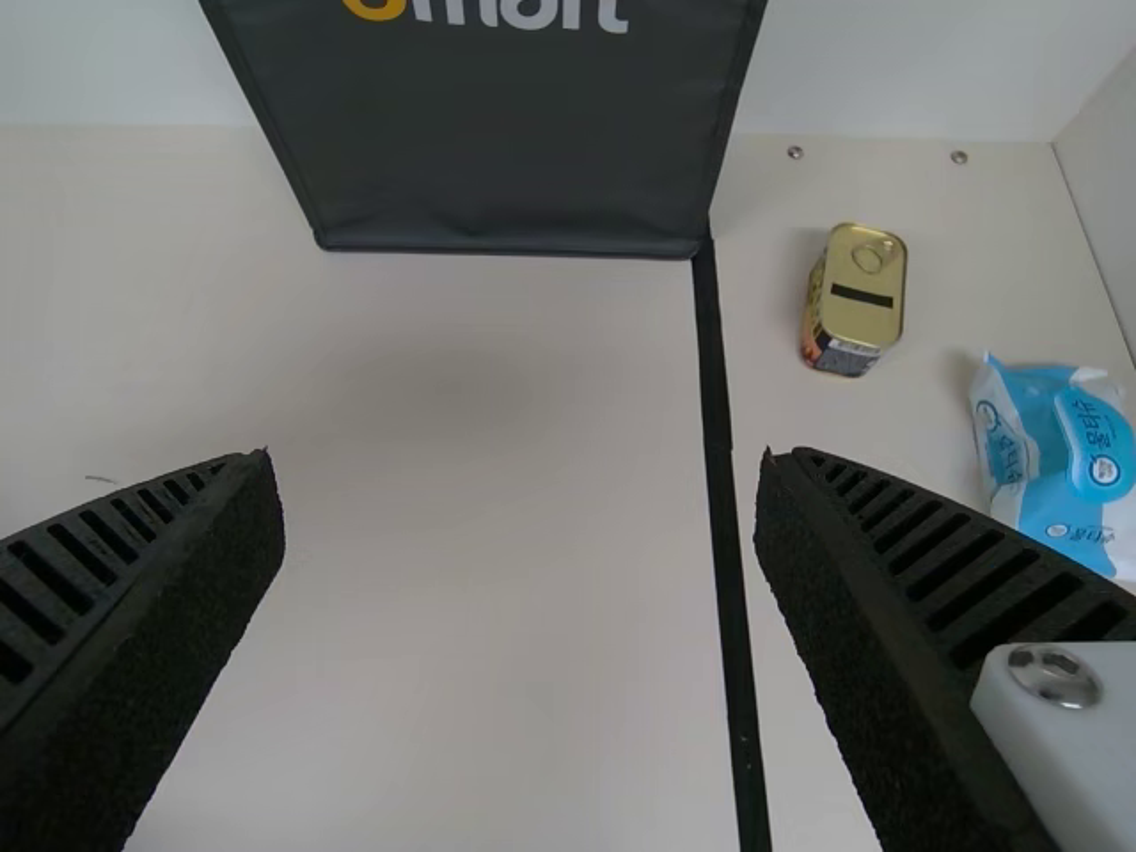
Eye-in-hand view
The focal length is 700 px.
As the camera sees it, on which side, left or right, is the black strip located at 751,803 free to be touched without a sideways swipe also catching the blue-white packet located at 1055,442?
Left.
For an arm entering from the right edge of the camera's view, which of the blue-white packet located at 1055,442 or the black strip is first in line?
The blue-white packet.
